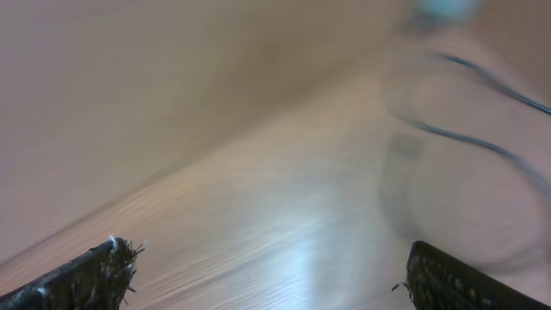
Is it the case that the surface at (506, 52) lies farther from the camera than the surface at (492, 247)?
(A) Yes (B) No
=> (A) Yes
Range to the surface at (440, 85)?
(A) 37.2 centimeters (B) 25.3 centimeters
=> (A) 37.2 centimeters
Depth of the surface at (368, 66) from the viewer?
(A) 26.4 centimeters (B) 17.3 centimeters (C) 40.3 centimeters (D) 61.4 centimeters
=> (C) 40.3 centimeters
What is the depth value of the surface at (374, 237)?
(A) 19.6 centimeters (B) 32.7 centimeters
=> (B) 32.7 centimeters
How far from the camera would you say the surface at (399, 298) is?
(A) 8.4 centimeters (B) 29.9 centimeters (C) 19.6 centimeters (D) 12.9 centimeters
=> (B) 29.9 centimeters
